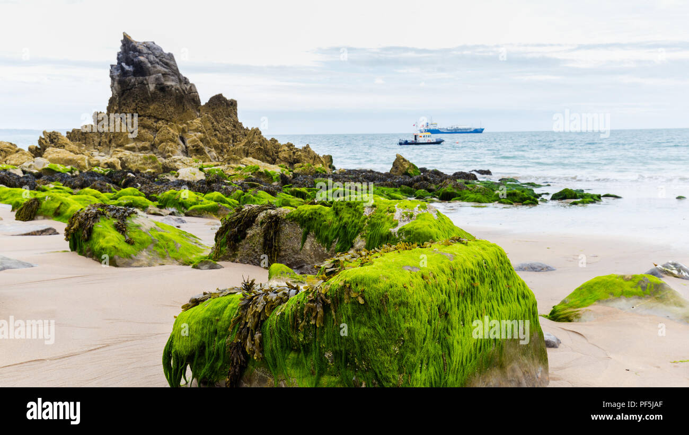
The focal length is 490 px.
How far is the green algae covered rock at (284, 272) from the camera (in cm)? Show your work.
Opposite edges: (268, 277), (297, 276)
Real span ≈ 33.5 cm
Span in the image = sqrt((297 - 268)^2 + (277 - 276)^2) = 29 px
Distance = focal length * real span / span in the image = 490 * 33.5 / 29 = 566.0 cm
